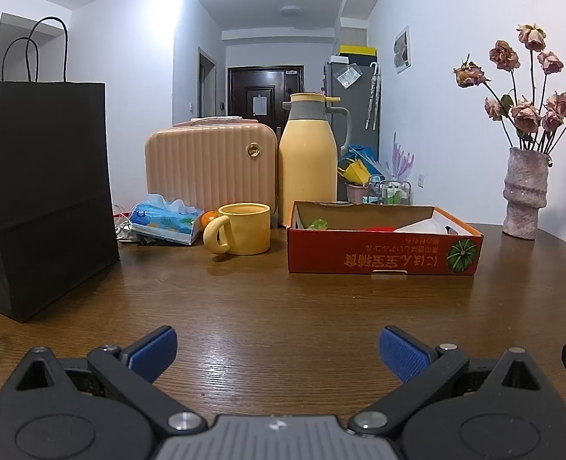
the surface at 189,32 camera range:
286 cm.
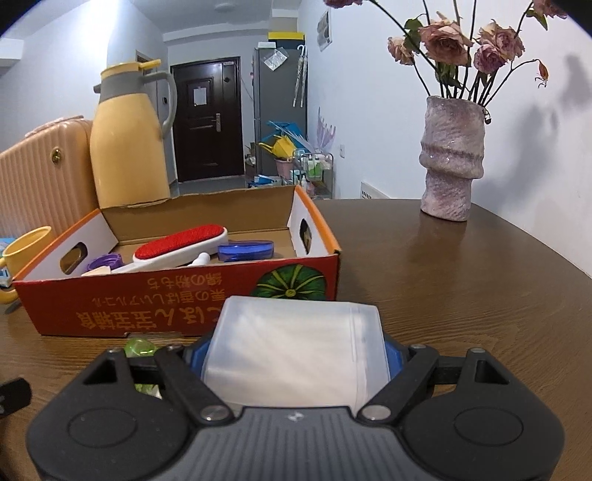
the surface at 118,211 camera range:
36 cm.
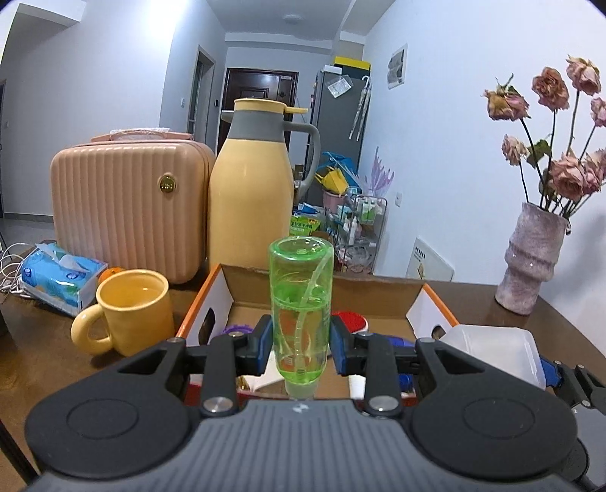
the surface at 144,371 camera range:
8 cm.
